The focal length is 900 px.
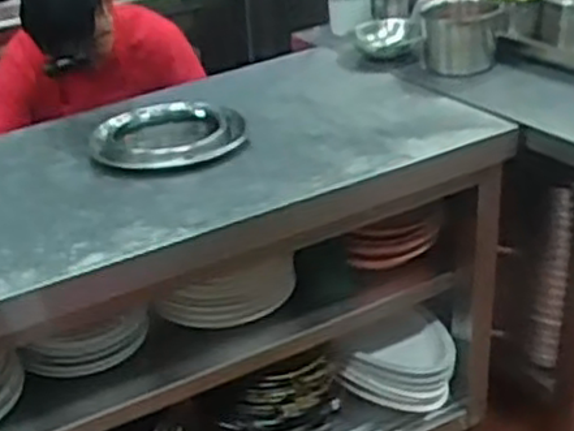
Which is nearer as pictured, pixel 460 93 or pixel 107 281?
pixel 107 281

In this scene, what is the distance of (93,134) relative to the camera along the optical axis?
1.64m

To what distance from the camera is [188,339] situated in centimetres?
153.0

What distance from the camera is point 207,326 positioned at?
5.089ft

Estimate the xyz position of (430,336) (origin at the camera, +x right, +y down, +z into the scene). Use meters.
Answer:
(0.276, 0.234, 1.750)

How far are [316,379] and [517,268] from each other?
480 mm

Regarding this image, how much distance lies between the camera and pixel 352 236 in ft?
5.02

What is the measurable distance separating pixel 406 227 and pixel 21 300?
0.68m

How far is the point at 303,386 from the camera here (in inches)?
62.50

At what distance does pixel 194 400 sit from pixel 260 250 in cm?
32.5

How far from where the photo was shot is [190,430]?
156.1 centimetres

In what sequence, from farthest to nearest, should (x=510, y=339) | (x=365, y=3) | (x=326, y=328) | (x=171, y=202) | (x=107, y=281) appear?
(x=365, y=3)
(x=510, y=339)
(x=326, y=328)
(x=171, y=202)
(x=107, y=281)

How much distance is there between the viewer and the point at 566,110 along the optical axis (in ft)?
5.13

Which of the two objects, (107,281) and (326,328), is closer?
(107,281)

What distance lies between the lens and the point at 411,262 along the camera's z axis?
1645 millimetres

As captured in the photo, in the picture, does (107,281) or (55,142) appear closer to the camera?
(107,281)

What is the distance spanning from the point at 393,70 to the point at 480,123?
0.29m

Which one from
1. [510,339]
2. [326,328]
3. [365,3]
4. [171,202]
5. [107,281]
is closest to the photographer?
[107,281]

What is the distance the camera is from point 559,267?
5.926 ft

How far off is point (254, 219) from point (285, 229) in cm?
5.8

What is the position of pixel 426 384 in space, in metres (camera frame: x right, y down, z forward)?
(0.262, 0.319, 1.702)

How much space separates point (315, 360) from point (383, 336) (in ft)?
0.56

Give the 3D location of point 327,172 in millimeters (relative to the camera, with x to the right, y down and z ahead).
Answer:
(63, -67, 1427)
